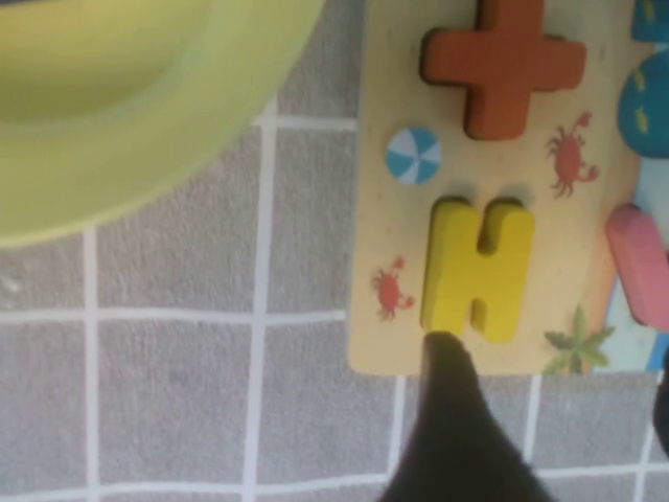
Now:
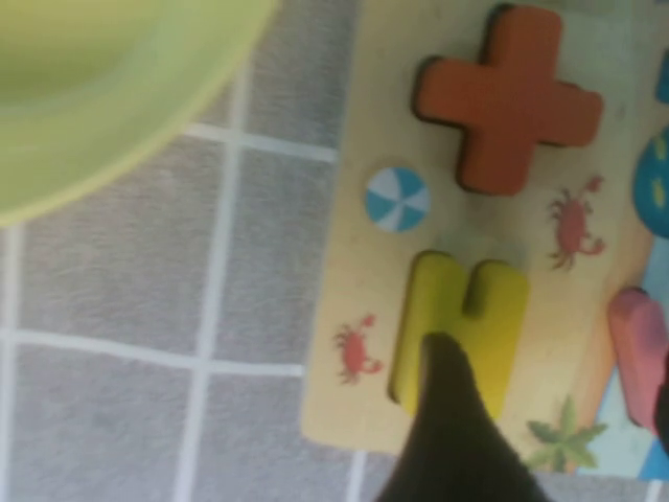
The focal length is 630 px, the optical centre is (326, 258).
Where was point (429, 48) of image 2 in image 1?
[429, 17]
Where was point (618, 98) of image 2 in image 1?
[599, 41]
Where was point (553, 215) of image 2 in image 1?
[551, 151]
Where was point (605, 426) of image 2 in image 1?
[613, 328]
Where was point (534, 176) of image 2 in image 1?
[532, 119]
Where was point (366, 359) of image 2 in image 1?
[400, 296]
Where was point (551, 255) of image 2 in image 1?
[552, 186]
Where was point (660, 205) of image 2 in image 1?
[644, 130]
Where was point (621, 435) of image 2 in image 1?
[628, 334]
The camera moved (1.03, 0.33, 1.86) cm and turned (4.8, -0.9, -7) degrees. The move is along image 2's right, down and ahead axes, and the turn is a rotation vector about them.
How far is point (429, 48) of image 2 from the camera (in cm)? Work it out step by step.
Same point in image 1: (429, 17)
Lens distortion: small
Without the rotation = (429, 17) rotated by (-4.8, 0.9, 7) degrees = (461, 89)
Disparity in y = 89 − 48 = 41 px
Pixels from centre = 89 − 258 = -169 px
Depth = (focal length × move down − pixels from centre × move ahead) / disparity = (630 × 0.33 − (-169) × 1.86) / 41 = (207.9 − (-314.34)) / 41 = 522.24 / 41 = 12.7 cm
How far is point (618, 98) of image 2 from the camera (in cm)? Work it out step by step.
Same point in image 1: (599, 41)
Lens distortion: small
Without the rotation = (599, 41) rotated by (-4.8, 0.9, 7) degrees = (625, 132)
Disparity in y = 132 − 98 = 34 px
Pixels from centre = 132 − 258 = -126 px
Depth = (focal length × move down − pixels from centre × move ahead) / disparity = (630 × 0.33 − (-126) × 1.86) / 34 = (207.9 − (-234.36)) / 34 = 442.26 / 34 = 13.0 cm
